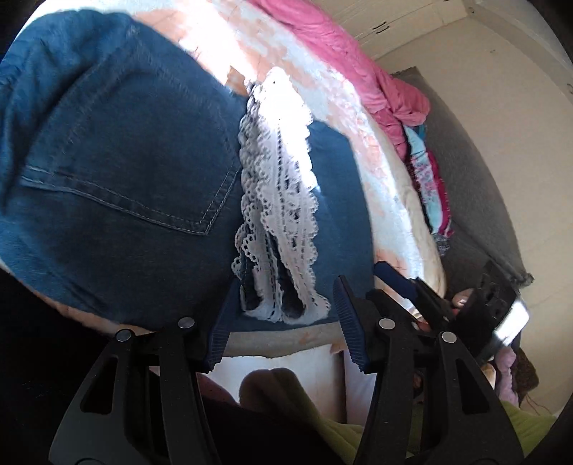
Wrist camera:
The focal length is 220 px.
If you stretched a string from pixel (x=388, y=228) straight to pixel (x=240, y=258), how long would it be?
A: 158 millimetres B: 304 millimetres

B: 304 millimetres

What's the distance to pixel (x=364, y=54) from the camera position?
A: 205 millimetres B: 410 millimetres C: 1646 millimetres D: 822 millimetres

D: 822 millimetres

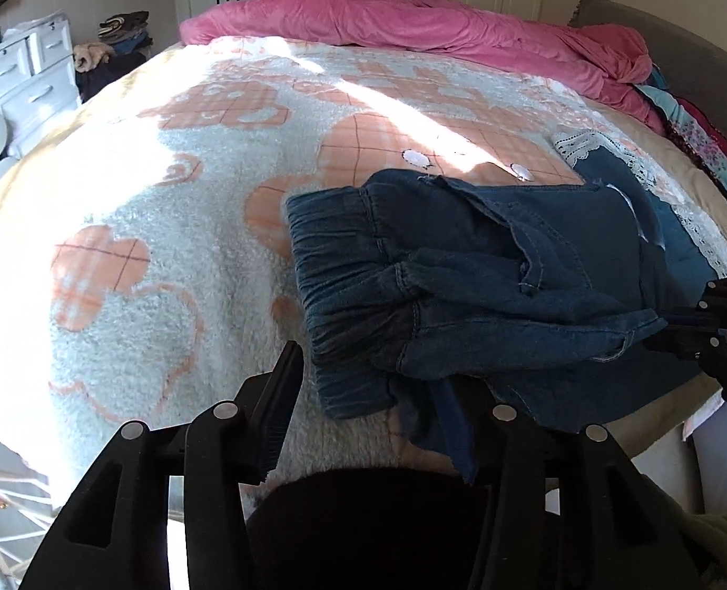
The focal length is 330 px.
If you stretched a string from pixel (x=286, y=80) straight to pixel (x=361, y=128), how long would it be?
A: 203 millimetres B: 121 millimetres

A: 203 millimetres

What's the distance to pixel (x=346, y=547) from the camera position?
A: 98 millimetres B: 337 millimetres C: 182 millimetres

A: 98 millimetres

